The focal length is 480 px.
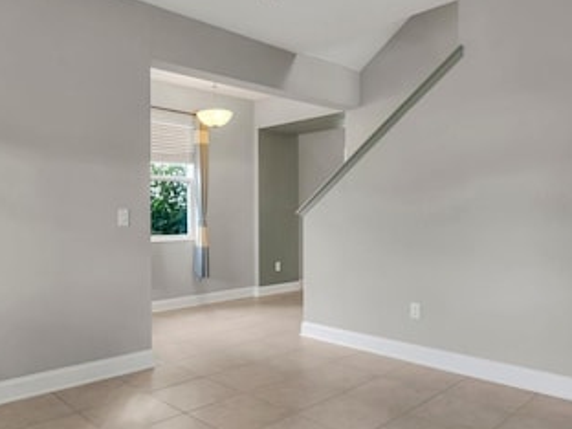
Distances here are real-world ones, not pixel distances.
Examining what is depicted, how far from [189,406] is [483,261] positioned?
2245 mm

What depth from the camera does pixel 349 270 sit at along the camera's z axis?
4.31 m

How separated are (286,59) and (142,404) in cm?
342

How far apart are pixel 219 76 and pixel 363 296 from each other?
2.28 metres

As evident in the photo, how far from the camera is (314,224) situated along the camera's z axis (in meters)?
4.59

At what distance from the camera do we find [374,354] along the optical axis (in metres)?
4.03

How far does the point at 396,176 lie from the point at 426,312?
3.62 feet

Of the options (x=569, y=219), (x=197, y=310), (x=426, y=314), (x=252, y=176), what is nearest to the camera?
(x=569, y=219)

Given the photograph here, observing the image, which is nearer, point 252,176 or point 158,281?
point 158,281

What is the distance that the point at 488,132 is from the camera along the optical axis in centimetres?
347

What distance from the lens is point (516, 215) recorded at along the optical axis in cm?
334

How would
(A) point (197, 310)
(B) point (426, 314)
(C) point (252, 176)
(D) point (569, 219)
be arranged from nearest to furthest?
(D) point (569, 219), (B) point (426, 314), (A) point (197, 310), (C) point (252, 176)

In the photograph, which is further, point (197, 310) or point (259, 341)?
point (197, 310)

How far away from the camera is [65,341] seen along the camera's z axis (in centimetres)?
323

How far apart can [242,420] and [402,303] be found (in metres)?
1.75

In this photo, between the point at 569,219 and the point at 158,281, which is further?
the point at 158,281

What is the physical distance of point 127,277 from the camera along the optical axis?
356 centimetres

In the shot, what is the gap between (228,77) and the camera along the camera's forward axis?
4.27 metres

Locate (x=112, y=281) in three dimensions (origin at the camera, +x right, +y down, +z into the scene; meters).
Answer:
(-1.28, 0.49, 3.48)

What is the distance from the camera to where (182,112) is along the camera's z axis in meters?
6.15

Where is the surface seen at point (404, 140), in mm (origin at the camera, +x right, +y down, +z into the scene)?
(945, -593, 3923)

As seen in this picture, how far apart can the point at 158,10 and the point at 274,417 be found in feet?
10.1

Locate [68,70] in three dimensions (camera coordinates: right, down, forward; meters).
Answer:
(-1.49, -0.98, 3.27)
